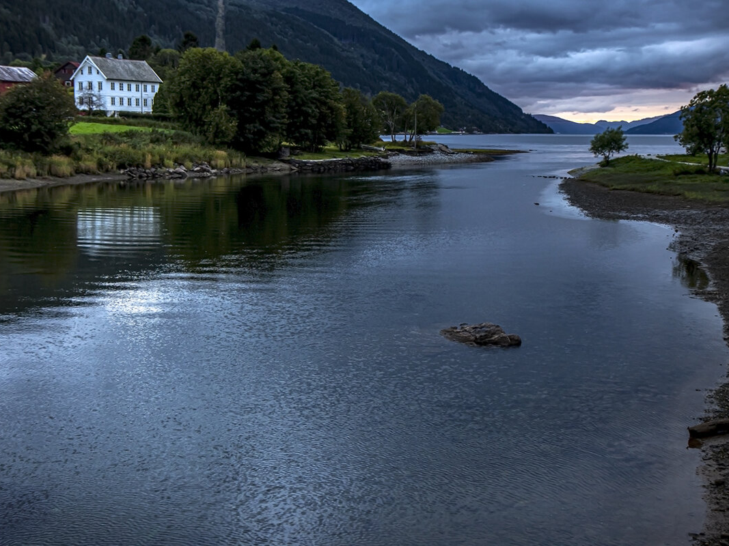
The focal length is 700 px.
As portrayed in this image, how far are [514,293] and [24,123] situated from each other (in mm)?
57290

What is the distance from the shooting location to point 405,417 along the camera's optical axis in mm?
13189

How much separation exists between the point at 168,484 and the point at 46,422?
11.3 ft

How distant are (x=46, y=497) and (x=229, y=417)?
11.9ft

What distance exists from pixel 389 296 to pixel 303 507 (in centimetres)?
1291

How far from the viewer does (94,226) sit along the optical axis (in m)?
36.6

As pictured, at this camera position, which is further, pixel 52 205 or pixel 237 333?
pixel 52 205

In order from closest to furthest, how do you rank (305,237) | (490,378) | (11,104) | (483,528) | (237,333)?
1. (483,528)
2. (490,378)
3. (237,333)
4. (305,237)
5. (11,104)

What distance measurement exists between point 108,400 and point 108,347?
3.39 m

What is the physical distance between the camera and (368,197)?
199 ft

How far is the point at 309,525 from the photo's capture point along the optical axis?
31.4ft

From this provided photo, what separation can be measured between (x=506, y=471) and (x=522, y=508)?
1.12 meters

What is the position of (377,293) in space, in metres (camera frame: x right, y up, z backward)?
(0.42, -0.66, -23.01)

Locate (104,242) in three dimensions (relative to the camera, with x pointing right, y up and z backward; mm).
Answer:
(-11868, 1386, -31931)

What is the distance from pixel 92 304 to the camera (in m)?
20.6

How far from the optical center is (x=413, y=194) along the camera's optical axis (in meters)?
63.9

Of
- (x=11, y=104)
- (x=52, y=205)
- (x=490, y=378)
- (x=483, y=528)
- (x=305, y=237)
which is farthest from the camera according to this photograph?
(x=11, y=104)

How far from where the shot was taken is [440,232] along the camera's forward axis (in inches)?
1523

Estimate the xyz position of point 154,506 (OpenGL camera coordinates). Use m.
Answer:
(-2.99, -3.32, -9.94)

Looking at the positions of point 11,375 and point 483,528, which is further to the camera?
point 11,375

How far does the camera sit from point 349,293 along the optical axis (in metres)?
22.8

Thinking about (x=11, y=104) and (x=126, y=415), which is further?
(x=11, y=104)

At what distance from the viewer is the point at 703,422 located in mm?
12898
